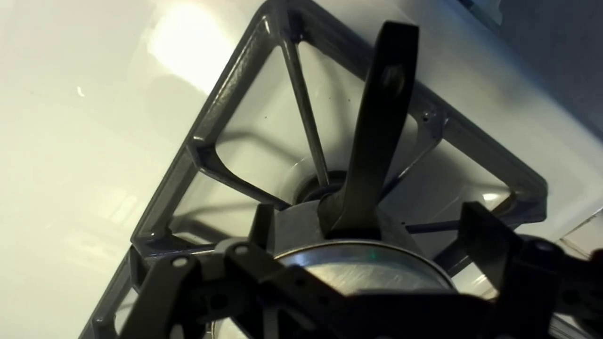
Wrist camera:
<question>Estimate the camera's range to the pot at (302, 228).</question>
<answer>20.7 cm</answer>
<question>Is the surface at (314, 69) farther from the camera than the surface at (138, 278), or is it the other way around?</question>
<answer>the surface at (138, 278)</answer>
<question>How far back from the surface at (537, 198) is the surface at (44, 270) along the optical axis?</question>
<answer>6.9 cm</answer>
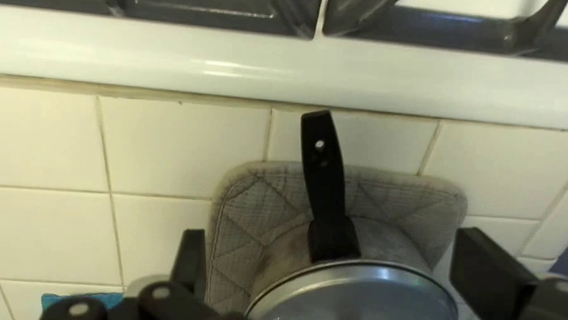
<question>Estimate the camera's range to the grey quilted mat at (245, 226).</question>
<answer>34.1 cm</answer>
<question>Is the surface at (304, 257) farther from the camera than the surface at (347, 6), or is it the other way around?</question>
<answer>the surface at (304, 257)</answer>
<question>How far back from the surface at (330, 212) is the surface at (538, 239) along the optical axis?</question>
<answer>10.5 cm</answer>
